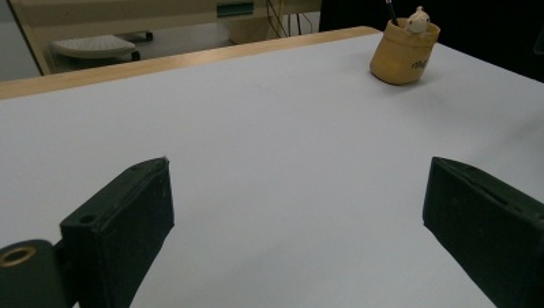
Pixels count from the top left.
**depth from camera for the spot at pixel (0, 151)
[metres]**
About 0.271m.

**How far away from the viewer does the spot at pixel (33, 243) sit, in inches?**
About 2.4in.

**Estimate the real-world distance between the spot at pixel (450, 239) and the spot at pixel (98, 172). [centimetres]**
About 27.2cm.

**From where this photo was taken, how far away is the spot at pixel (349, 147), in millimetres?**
About 321mm.

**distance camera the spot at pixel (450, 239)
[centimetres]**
About 8.7cm.

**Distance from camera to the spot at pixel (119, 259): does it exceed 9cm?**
Nope.

